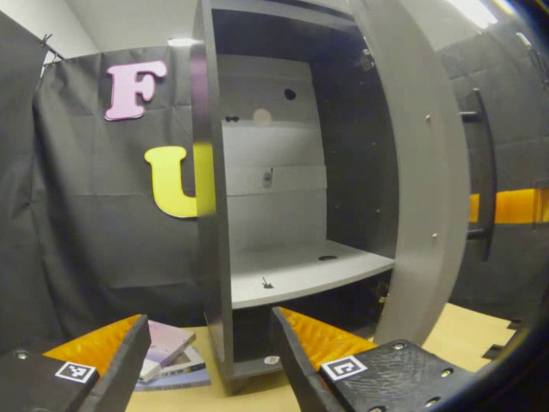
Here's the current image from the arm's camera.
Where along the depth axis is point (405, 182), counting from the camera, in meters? 0.439 meters
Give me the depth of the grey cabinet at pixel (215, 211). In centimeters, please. 31.2 centimeters
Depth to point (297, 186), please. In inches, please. 26.8 inches
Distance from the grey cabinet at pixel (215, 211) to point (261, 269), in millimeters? 239 millimeters
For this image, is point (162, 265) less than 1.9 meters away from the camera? yes
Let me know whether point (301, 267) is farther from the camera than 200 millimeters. yes
